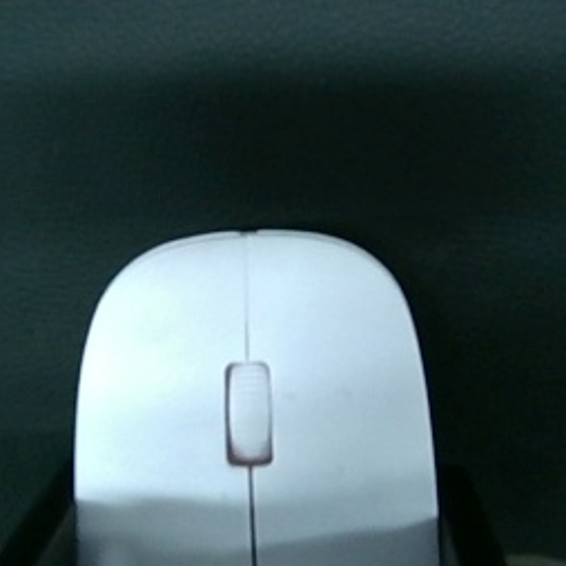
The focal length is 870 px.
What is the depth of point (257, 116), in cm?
15.2
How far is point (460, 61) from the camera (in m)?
0.148
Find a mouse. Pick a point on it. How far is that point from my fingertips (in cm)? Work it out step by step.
Where the fingertips would meet: at (264, 505), depth ~ 16.4 cm
Mouse: at (259, 538), depth ~ 13.8 cm
Ahead = object depth - fingertip depth = 13.8 - 16.4 = -2.6 cm
Right of the fingertips ~ 0.1 cm
Down from the fingertips ~ -0.5 cm
Distance = sqrt(ahead**2 + right**2 + down**2) = sqrt((-2.6)**2 + 0.1**2 + (-0.5)**2) = 2.6 cm
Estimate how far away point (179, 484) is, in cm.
14.0
